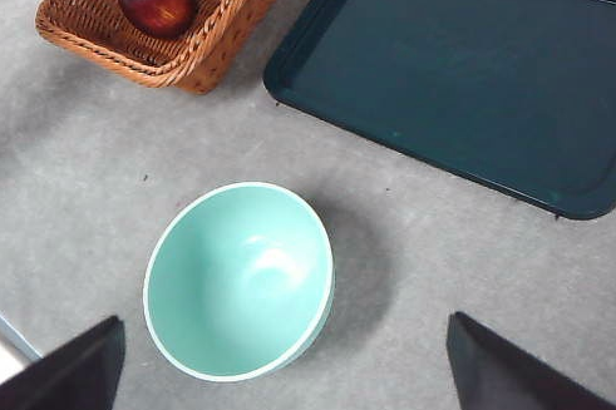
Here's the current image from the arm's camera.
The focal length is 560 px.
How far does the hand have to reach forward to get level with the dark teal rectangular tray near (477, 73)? Approx. 28.8 cm.
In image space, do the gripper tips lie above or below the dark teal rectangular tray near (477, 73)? Below.
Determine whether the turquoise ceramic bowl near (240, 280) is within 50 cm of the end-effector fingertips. Yes.
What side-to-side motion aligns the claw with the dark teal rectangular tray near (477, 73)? Right 13.0 cm.
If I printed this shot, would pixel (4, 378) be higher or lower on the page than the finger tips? Lower.
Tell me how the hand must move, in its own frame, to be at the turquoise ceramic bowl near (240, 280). Left 3.2 cm, down 12.2 cm, forward 23.8 cm.
